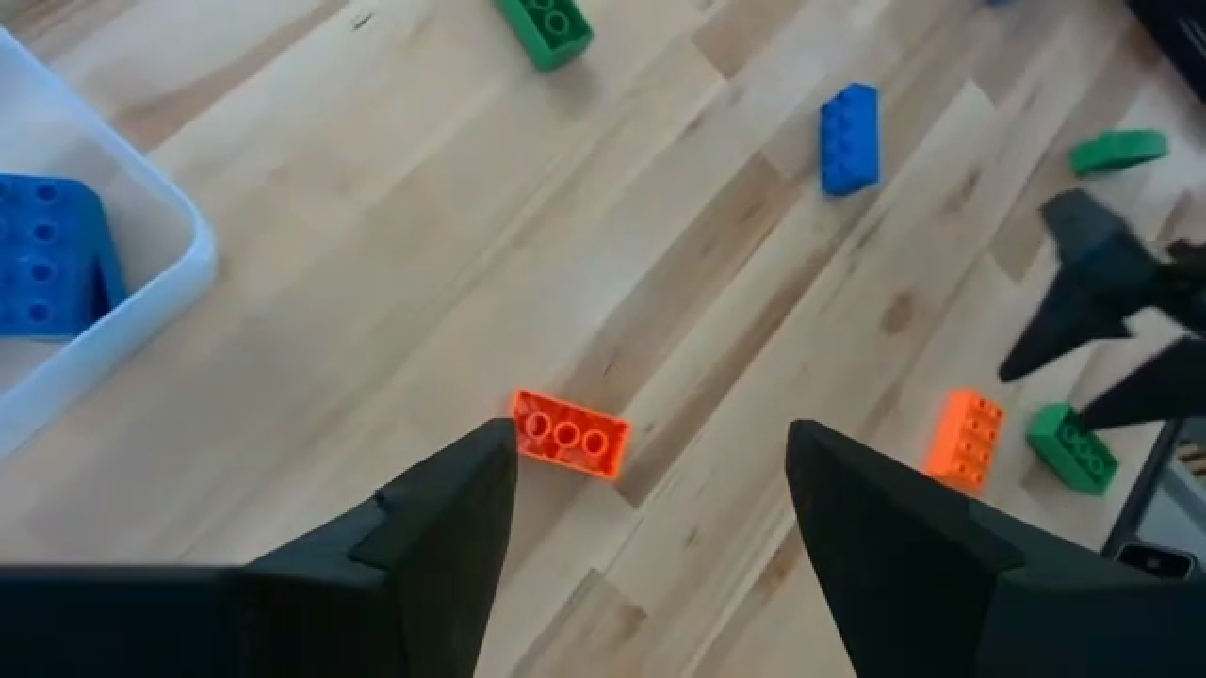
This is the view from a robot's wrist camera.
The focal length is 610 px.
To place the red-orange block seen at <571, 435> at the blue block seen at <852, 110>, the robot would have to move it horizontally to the right in the image.
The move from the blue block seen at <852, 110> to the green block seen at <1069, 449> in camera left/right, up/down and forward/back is 17.3 cm right, 22.7 cm down and 4.0 cm forward.
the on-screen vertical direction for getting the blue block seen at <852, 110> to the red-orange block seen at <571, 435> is down
